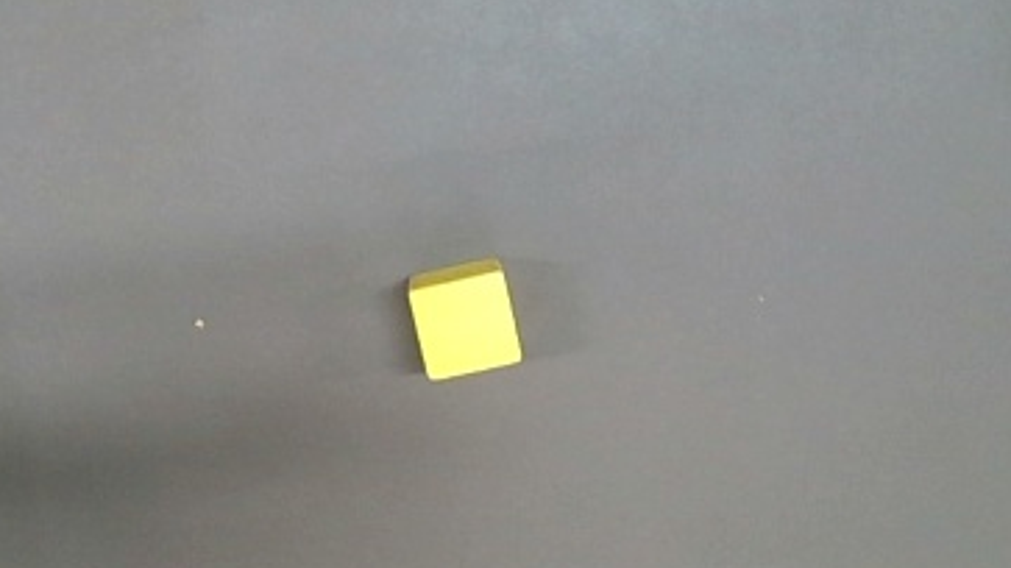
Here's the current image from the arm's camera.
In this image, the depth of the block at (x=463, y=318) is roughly 21.9 in.
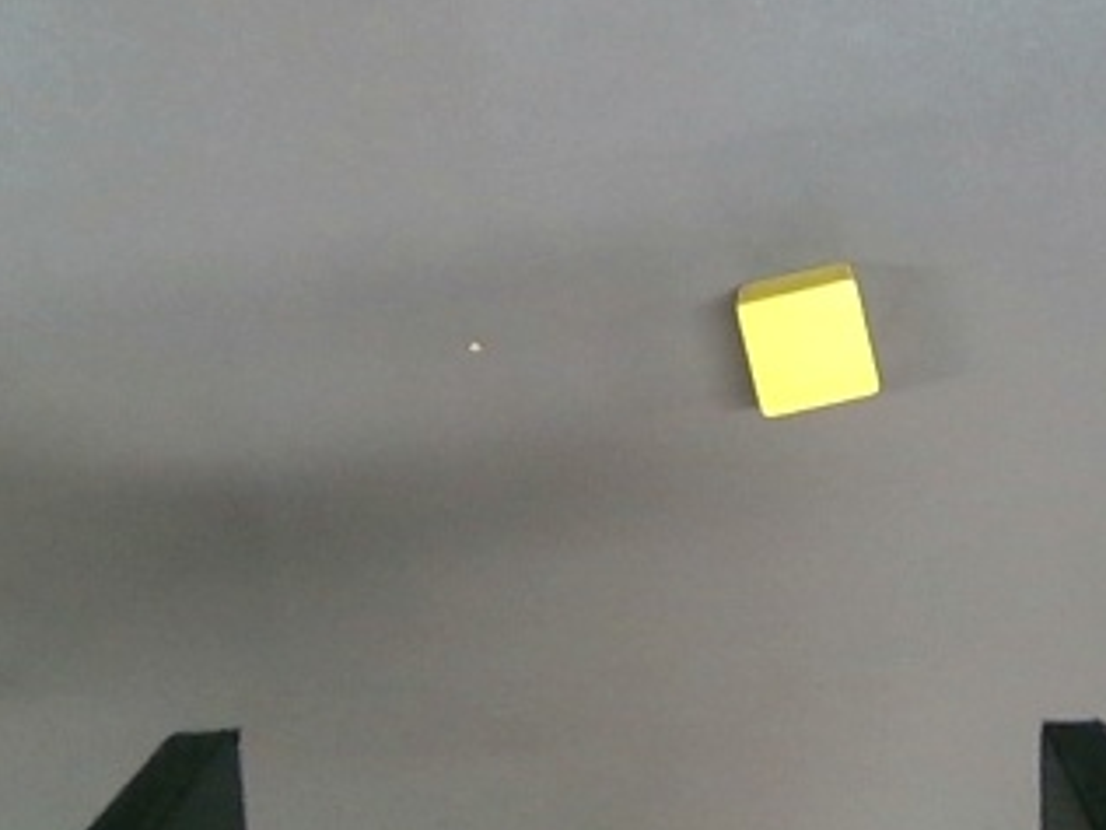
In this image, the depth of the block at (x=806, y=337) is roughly 21.9 in.
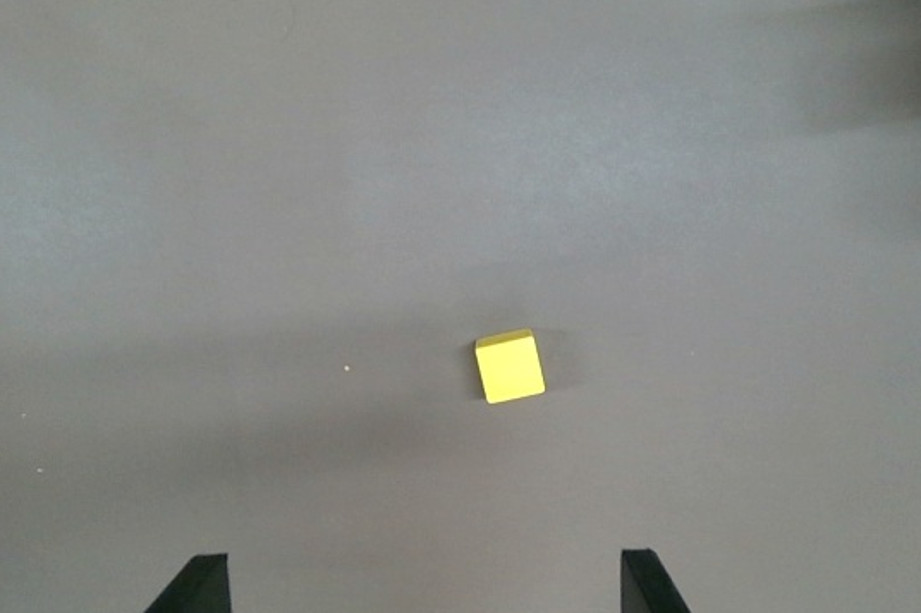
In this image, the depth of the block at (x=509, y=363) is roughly 22.0 in.
